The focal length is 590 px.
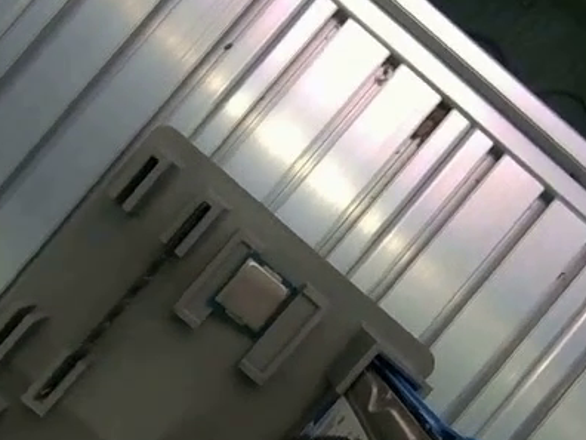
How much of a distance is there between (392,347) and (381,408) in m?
0.09

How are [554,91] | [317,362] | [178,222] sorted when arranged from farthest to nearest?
1. [554,91]
2. [317,362]
3. [178,222]

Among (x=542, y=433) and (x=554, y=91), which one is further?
(x=554, y=91)

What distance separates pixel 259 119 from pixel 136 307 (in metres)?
0.13

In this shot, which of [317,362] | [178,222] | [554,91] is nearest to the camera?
[178,222]

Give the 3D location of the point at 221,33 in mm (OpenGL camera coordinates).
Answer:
(-41, 107, -337)

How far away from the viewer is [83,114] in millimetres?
330

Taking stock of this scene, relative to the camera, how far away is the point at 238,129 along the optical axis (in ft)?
1.11

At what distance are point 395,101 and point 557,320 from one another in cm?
16.0

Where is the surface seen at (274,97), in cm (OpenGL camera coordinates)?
(-1.1, 7.1, -34.0)

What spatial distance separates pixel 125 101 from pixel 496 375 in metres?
0.27

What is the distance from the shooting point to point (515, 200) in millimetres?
346

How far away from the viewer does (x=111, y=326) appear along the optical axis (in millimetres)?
321

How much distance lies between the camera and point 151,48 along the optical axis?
33.4 centimetres

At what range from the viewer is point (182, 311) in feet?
1.03

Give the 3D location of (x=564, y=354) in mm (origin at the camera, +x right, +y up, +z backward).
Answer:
(160, -79, -347)

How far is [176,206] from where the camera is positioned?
0.33 m

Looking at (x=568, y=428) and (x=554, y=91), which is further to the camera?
(x=554, y=91)

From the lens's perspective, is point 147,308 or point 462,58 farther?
point 462,58

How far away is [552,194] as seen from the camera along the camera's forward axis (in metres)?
0.35

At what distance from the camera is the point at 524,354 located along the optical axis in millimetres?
345

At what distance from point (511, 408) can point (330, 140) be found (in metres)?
0.19

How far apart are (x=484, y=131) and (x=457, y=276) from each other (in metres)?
0.09
